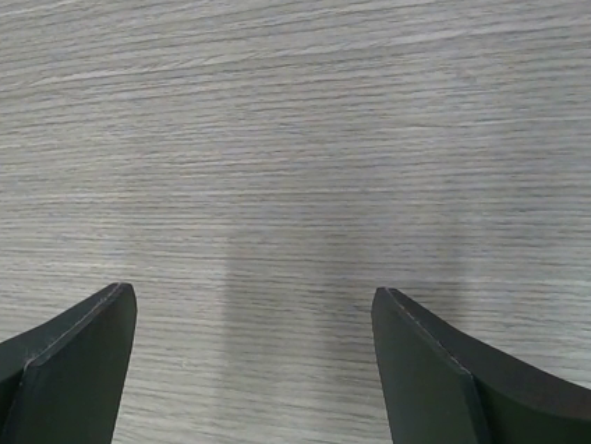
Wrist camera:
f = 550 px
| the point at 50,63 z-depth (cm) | 24.2 |
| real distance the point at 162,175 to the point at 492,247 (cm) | 12.8 |
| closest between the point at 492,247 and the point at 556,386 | point at 556,386 |
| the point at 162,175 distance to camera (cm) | 22.1 |
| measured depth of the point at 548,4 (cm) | 18.7 |
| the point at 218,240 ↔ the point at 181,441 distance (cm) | 8.0 |
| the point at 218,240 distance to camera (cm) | 21.2 |
